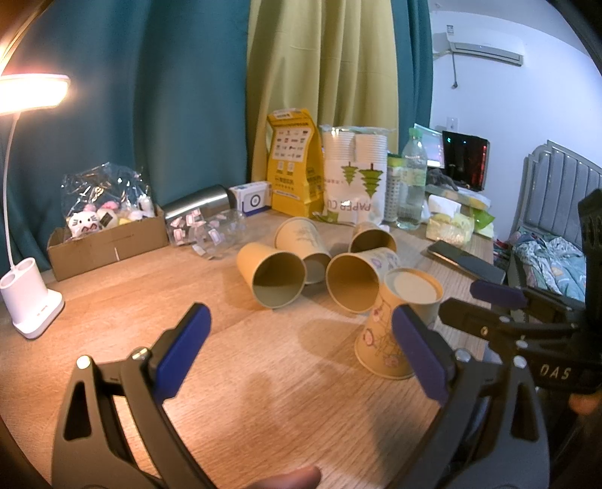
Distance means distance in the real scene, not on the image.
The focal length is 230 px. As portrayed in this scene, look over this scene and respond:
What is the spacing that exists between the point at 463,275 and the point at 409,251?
0.116 m

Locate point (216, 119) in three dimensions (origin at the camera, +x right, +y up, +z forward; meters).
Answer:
(-0.186, 0.279, 0.442)

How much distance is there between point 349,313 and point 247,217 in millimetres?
383

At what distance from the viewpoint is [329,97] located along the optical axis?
62.9 centimetres

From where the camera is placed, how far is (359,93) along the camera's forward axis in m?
0.741

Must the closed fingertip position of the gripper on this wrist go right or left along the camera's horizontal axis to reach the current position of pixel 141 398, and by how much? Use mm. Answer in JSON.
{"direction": "left", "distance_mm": 47}

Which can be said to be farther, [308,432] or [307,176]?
[307,176]

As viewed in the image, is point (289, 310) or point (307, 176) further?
point (307, 176)

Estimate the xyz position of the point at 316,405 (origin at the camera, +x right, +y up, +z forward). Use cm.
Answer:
(1.3, -12.7, 14.9)

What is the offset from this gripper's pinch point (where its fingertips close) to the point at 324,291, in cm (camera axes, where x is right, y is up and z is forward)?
(3.2, -2.7, 16.5)

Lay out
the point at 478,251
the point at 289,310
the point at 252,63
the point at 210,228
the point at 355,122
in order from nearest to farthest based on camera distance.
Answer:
the point at 289,310
the point at 210,228
the point at 478,251
the point at 252,63
the point at 355,122

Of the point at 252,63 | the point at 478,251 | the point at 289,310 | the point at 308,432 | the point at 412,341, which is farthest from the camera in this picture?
the point at 252,63

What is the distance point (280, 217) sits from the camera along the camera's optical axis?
1.856 ft

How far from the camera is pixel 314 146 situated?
0.493 metres

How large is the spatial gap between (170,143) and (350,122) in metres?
0.609

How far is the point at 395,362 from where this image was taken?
6.45 inches

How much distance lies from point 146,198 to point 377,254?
44.0 cm

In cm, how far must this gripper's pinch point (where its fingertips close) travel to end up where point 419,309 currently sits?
8.8

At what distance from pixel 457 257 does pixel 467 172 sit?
5.643ft

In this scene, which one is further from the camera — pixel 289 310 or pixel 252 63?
pixel 252 63

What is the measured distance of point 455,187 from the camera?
495mm

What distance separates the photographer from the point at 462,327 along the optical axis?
11.2 cm

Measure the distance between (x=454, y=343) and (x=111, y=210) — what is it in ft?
1.818

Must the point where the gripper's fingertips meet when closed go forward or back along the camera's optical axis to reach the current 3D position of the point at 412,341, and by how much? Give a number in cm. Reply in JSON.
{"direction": "back", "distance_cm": 4.7}

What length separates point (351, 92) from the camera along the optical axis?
658 mm

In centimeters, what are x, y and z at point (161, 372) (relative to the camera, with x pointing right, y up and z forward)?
(-4.8, -4.5, 6.0)

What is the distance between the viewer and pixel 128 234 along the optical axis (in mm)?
331
